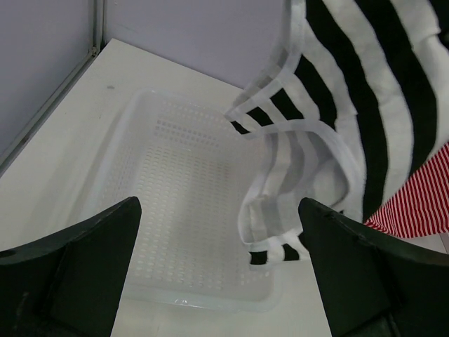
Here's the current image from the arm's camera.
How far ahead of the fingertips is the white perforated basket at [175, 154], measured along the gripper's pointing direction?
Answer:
~300 mm.
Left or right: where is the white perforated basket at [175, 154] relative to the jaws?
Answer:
Left.
